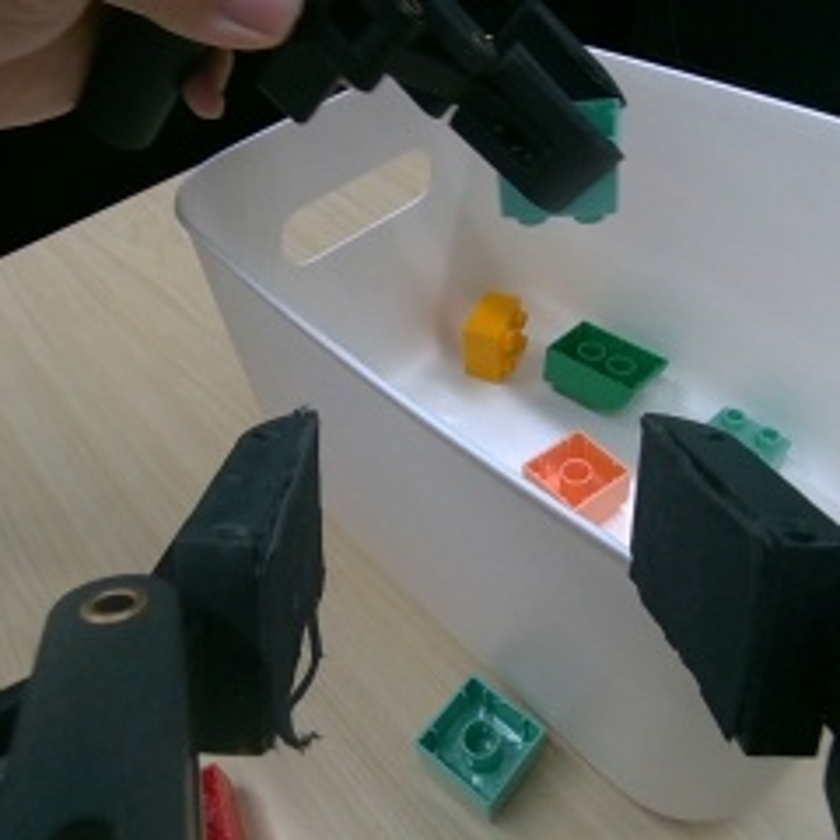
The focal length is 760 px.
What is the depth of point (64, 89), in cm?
20.8
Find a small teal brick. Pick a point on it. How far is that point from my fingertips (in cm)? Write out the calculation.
Where the fingertips would meet: at (475, 463), depth ≈ 11.2 cm
Small teal brick: at (481, 743), depth ≈ 26.1 cm
Forward = object depth − fingertip depth = 26.1 − 11.2 = 14.9 cm
Right of the fingertips ≈ 1.4 cm
Down from the fingertips ≈ 10.5 cm
Distance = √(forward² + right² + down²) = √(14.9² + 1.4² + 10.5²) = 18.3 cm
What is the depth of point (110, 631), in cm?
6.2
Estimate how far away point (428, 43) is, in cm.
16.7
